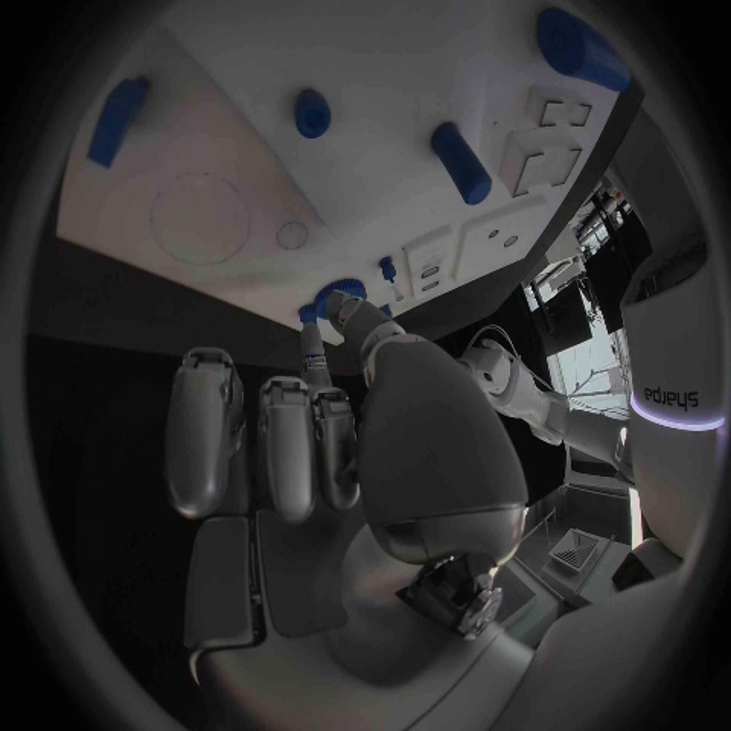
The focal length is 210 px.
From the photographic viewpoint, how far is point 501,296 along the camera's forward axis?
0.47 metres

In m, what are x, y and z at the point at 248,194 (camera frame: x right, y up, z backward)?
(-0.063, 0.077, -0.090)

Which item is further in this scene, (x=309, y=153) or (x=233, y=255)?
(x=233, y=255)

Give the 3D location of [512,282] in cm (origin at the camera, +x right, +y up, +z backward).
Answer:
(36.3, 15.6, -39.4)

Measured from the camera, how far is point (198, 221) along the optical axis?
0.287 feet

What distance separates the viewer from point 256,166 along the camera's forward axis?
7.8 cm

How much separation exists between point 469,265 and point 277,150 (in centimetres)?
26.4

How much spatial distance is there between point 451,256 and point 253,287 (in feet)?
0.71

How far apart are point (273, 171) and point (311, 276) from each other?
9.9 cm

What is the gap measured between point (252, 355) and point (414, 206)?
282 mm

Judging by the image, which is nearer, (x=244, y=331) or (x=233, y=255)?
(x=233, y=255)

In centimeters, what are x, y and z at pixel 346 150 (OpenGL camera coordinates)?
(-0.7, 8.3, -7.8)

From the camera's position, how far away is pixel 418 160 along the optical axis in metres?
0.09

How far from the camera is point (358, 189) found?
10.1 cm

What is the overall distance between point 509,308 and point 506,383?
123.2cm

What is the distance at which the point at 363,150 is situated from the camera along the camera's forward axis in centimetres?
8.0

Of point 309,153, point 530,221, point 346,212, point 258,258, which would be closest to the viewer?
point 309,153

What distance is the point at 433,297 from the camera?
0.34m

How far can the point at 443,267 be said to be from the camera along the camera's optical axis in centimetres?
22.5

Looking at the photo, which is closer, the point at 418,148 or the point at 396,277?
the point at 418,148

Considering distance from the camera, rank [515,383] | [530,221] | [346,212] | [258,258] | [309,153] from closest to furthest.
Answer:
[309,153], [346,212], [258,258], [530,221], [515,383]

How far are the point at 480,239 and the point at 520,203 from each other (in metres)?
0.06

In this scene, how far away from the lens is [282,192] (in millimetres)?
99
